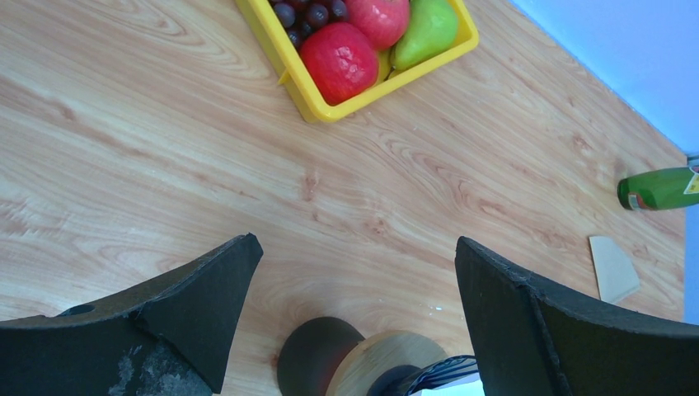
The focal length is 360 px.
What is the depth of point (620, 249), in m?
0.607
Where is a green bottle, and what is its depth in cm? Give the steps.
Position in the image: (659, 190)
Edges: (657, 170), (661, 209)
Size in the image = √((661 − 657)² + (209 − 170)²) = 39 px
Actual size ≈ 6.4 cm
Distance = focal length × actual size ÷ size in the image = 360 × 6.4 ÷ 39 = 59.1 cm
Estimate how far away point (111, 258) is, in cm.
28.2
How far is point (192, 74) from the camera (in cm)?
33.1
